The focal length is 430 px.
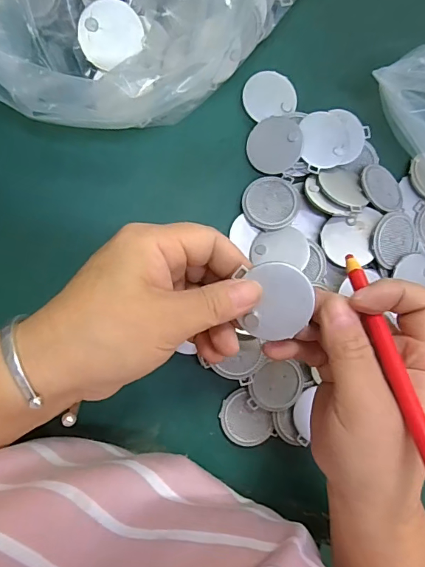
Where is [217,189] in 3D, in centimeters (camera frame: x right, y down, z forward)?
(0.4, -6.9, 31.7)

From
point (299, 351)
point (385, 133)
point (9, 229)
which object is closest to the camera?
point (299, 351)

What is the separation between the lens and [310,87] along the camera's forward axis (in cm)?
33.0

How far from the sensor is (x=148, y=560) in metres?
0.19

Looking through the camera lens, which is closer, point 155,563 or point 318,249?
point 155,563

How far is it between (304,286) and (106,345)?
0.336 ft

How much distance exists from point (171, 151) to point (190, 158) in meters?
0.01

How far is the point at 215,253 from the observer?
21.7 centimetres

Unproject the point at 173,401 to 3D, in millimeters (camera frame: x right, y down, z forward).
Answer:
(-28, 85, 308)

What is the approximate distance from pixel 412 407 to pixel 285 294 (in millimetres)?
77

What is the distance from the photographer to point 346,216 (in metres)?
0.31

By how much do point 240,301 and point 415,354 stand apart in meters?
0.09

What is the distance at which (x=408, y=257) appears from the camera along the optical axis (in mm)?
309

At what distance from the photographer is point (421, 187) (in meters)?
0.34

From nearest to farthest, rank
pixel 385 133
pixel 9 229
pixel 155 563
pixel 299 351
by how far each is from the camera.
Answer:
pixel 155 563, pixel 299 351, pixel 9 229, pixel 385 133

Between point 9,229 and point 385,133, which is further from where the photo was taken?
point 385,133

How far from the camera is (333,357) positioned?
0.21 meters

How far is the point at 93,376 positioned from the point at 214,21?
24.3cm

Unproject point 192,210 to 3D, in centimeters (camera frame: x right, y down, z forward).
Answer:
(-1.5, -5.3, 31.3)

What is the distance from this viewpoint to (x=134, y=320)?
180 millimetres

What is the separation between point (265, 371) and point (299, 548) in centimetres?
11.1

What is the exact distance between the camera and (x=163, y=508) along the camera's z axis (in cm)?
22.6

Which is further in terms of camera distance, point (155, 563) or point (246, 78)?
point (246, 78)
